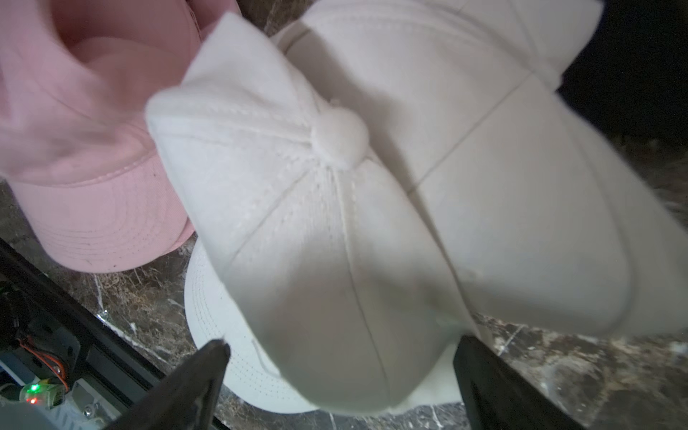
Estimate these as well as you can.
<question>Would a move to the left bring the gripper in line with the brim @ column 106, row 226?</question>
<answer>yes</answer>
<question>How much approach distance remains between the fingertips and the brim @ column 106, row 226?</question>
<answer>approx. 3.1 in</answer>
